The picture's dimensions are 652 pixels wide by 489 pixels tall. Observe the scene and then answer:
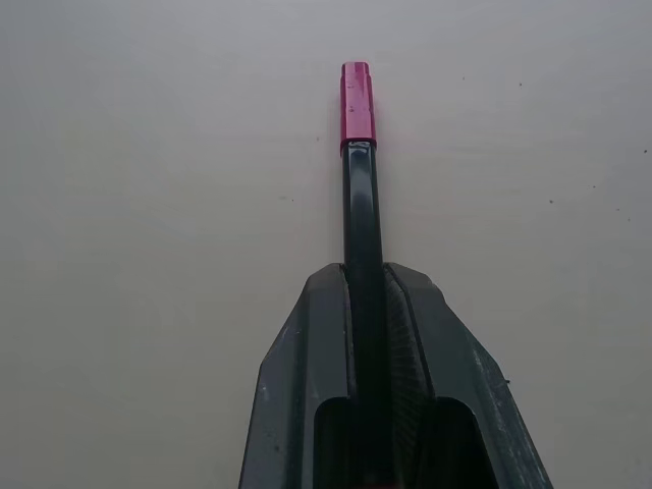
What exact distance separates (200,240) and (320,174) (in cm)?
4.0

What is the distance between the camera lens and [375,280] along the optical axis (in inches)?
3.64

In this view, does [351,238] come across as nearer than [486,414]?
No

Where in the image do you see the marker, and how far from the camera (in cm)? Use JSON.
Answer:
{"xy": [364, 229], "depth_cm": 9.9}

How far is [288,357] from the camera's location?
0.220 ft

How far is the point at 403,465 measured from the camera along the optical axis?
2.76 inches

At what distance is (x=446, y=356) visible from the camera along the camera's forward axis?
65 mm

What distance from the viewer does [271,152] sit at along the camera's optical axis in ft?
0.414

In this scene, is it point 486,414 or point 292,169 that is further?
point 292,169

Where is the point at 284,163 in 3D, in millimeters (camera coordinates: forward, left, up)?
(124, 13, 25)

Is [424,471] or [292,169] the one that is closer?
[424,471]

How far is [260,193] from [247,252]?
0.019 metres

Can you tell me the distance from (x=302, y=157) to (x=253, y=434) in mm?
87

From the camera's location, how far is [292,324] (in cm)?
7.3

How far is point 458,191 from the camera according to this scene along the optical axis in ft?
0.385

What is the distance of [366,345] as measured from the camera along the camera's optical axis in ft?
0.276

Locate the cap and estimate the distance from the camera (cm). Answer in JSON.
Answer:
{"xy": [357, 102], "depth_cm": 11.7}

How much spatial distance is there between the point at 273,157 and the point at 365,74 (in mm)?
38

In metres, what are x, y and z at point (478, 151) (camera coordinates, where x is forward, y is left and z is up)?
(0.123, -0.047, 0.029)
